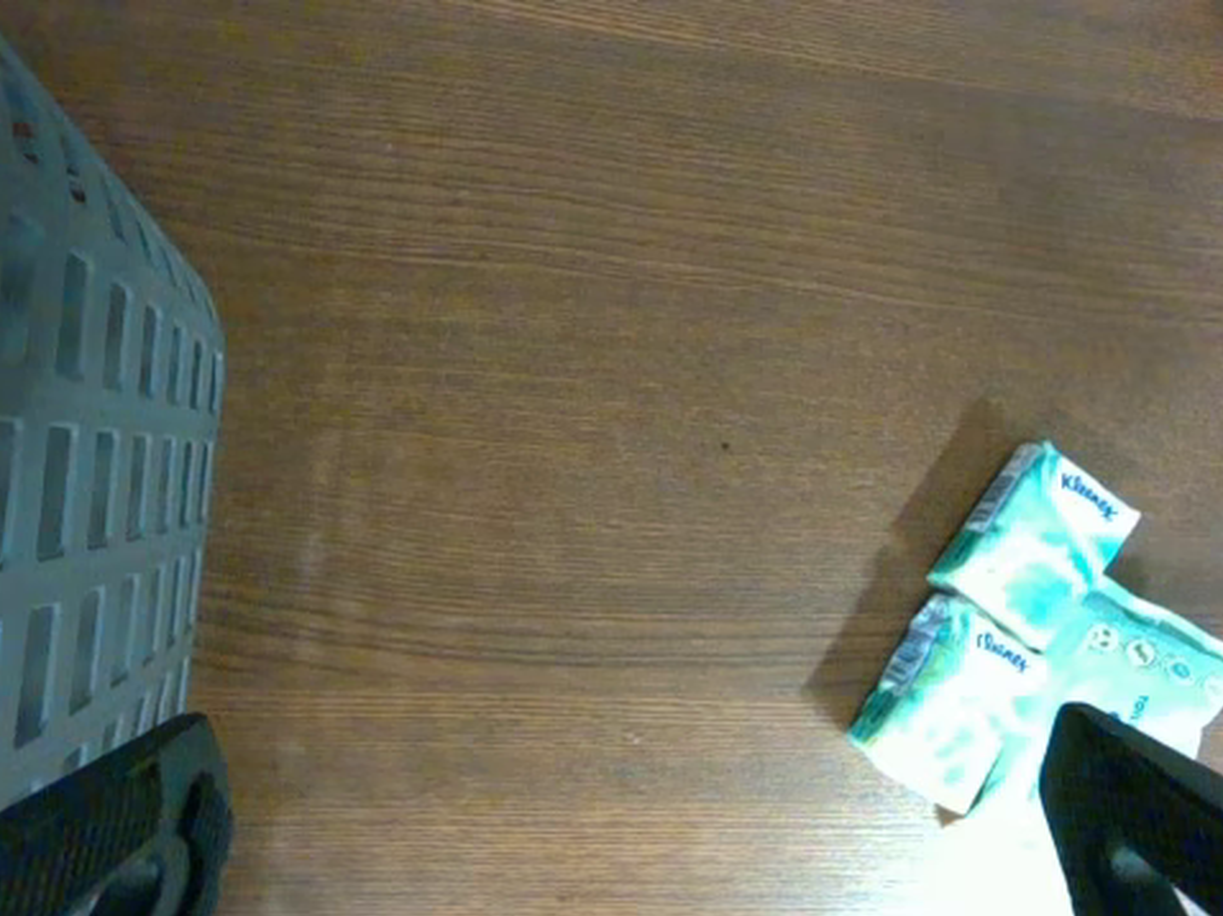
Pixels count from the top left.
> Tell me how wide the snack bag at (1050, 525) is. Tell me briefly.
My estimate is 5.5 cm.
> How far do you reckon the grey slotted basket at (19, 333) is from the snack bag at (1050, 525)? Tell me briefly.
Estimated: 34.7 cm.
